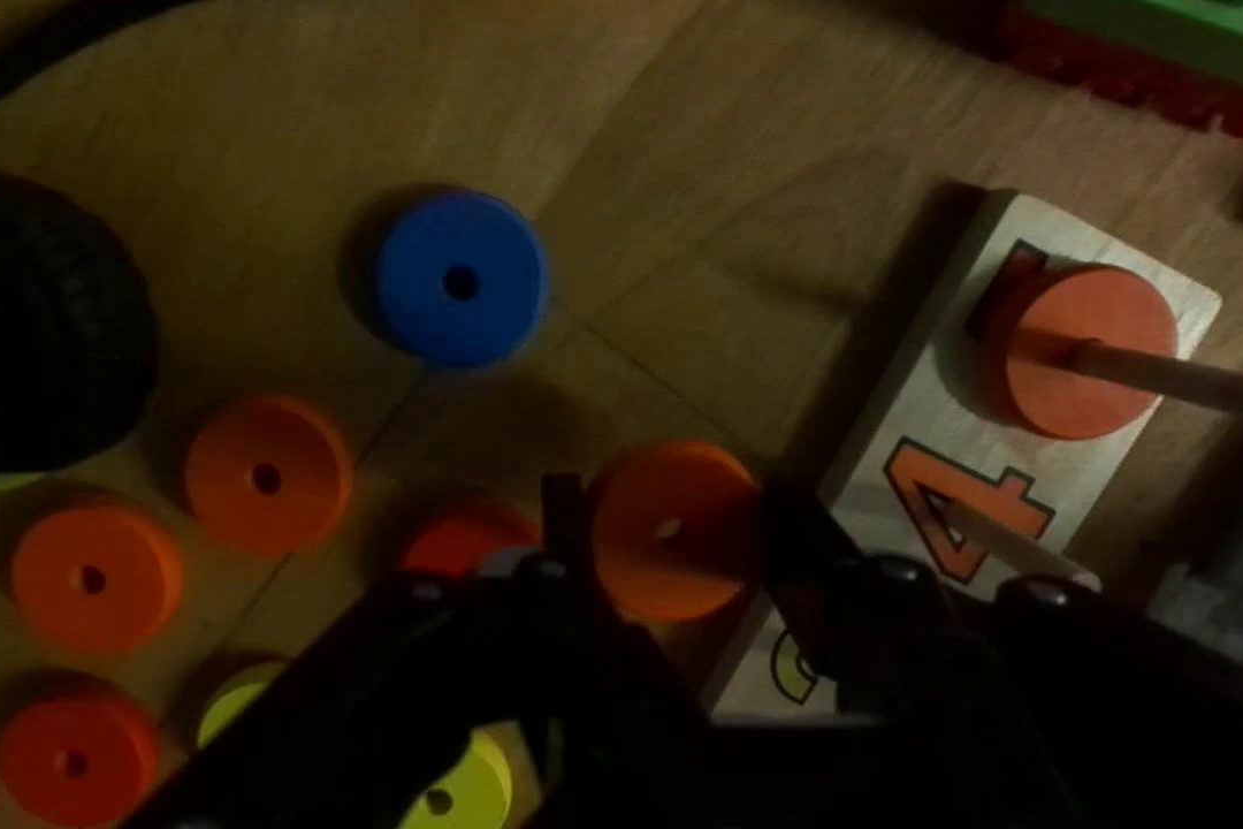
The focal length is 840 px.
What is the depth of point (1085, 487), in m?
0.197
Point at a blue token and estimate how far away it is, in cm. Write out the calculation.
Location: (462, 322)
Edges: (383, 232), (537, 329)
Apparent size = √((537 - 383)² + (329 - 232)²) = 182 px
True size ≈ 3.9 cm
Depth = focal length · true size / apparent size = 840 · 3.9 / 182 = 18.0 cm
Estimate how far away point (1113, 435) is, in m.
0.194
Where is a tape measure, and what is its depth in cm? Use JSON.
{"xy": [48, 311], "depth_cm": 15.9}
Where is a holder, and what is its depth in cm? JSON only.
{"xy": [933, 404], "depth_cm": 19.2}
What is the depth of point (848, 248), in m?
0.192
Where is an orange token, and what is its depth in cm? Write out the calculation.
Location: (665, 569)
Edges: (673, 623), (676, 440)
Apparent size = √((676 - 673)² + (623 - 440)²) = 183 px
True size ≈ 3.6 cm
Depth = focal length · true size / apparent size = 840 · 3.6 / 183 = 16.5 cm
